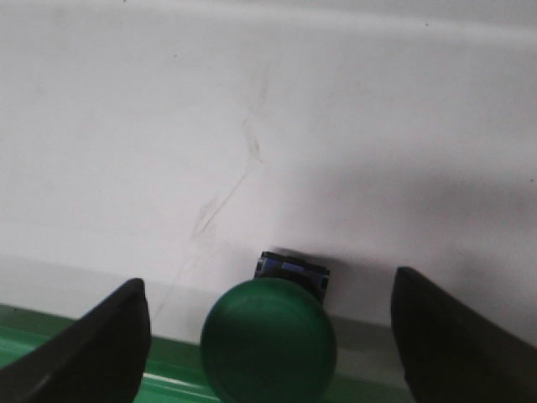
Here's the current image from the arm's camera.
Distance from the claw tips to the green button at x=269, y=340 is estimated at 0.4 in.
